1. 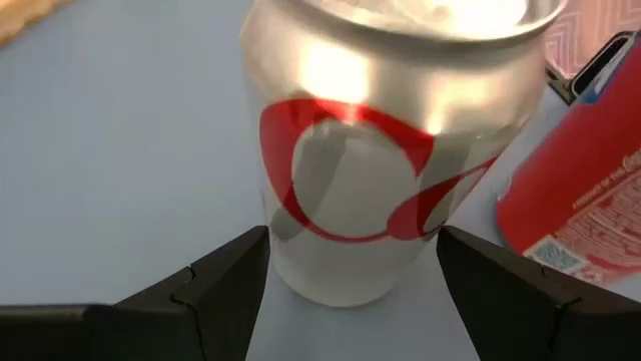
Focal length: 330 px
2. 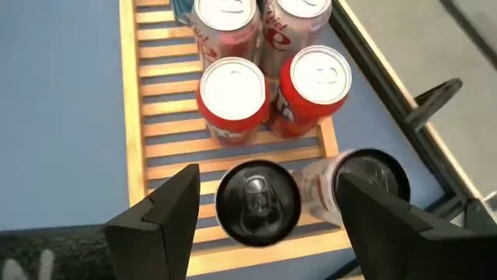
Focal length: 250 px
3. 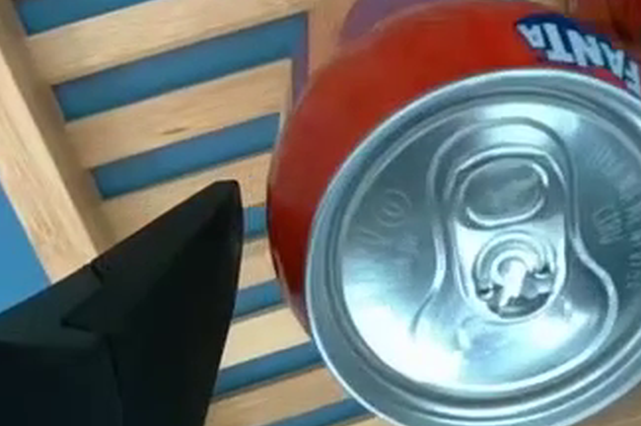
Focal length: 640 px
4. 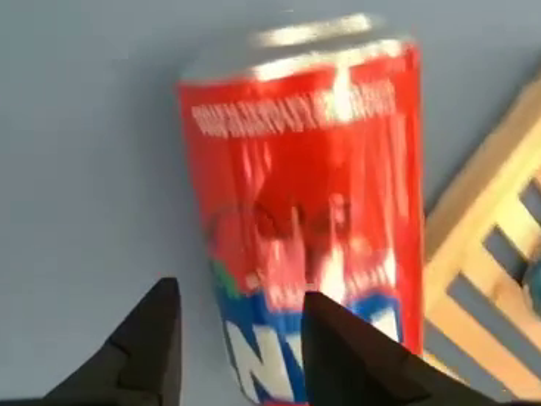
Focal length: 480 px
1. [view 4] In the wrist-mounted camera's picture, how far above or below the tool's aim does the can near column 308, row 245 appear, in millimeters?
Up: 9 mm
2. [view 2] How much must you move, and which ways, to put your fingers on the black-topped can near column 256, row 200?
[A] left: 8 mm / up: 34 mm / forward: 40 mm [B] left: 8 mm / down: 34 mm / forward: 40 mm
[B]
